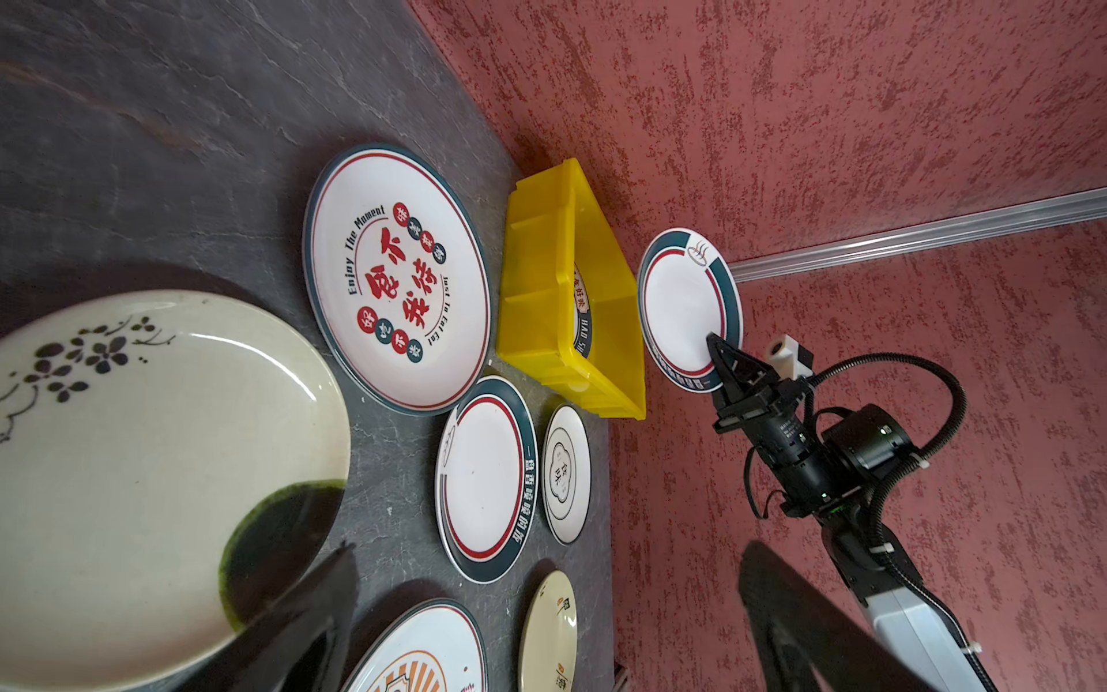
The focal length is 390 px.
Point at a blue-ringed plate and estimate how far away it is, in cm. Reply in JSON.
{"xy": [689, 304], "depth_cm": 48.3}
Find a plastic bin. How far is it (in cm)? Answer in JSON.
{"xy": [559, 232], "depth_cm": 43.7}
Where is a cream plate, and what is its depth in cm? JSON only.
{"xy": [174, 426], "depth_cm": 18.3}
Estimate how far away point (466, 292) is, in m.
0.390
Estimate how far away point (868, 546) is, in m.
0.371
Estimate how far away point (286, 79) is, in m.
0.254
